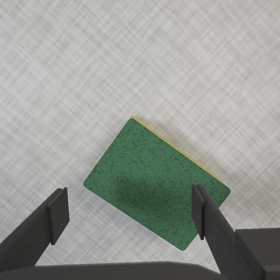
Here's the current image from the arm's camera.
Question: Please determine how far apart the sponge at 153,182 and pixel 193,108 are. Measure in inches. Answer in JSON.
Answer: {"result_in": 3.0}

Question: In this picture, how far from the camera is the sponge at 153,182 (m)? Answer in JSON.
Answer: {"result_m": 0.182}

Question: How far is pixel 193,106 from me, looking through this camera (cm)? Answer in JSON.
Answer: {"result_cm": 21.1}

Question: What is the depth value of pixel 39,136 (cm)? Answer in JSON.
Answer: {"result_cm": 21.5}

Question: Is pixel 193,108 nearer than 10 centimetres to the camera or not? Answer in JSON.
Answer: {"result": false}

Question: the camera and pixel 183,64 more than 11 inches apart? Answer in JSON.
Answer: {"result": false}

